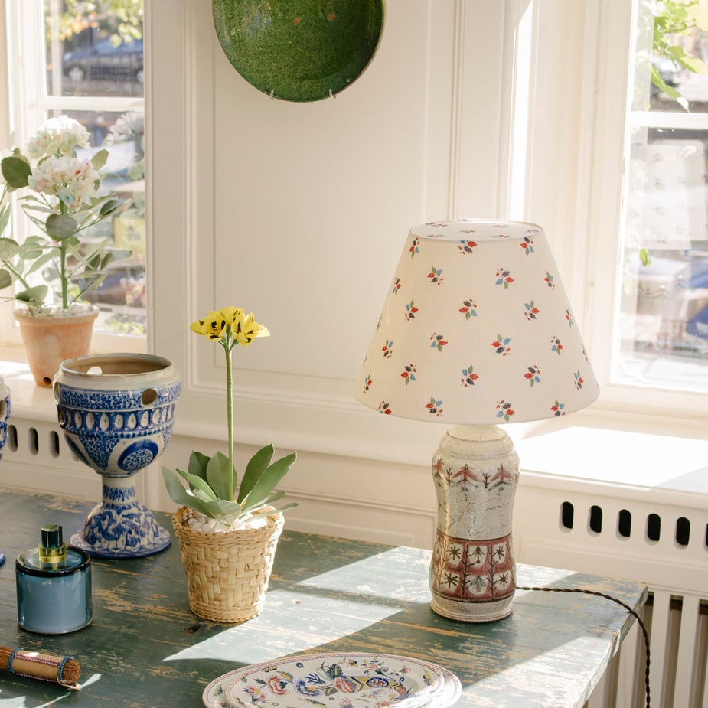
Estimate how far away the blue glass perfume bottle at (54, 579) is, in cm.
177.2
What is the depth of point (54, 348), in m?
2.637
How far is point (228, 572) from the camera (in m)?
1.787
